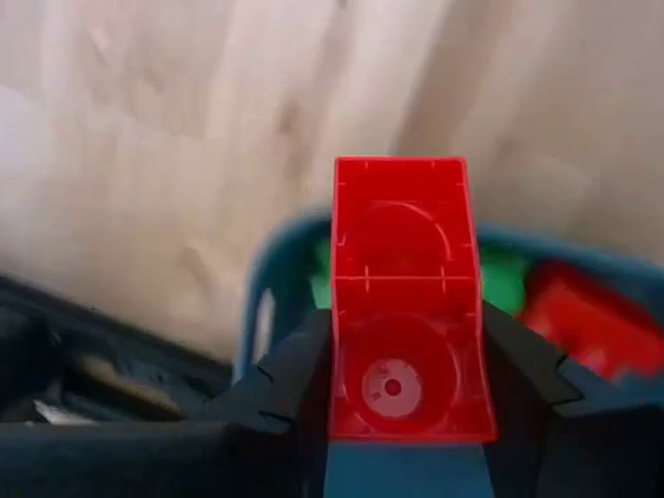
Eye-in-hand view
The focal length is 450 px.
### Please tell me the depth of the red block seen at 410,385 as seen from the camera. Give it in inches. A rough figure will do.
4 in.

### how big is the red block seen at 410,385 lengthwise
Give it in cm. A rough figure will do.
7 cm.

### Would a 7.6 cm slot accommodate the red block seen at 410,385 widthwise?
Yes.

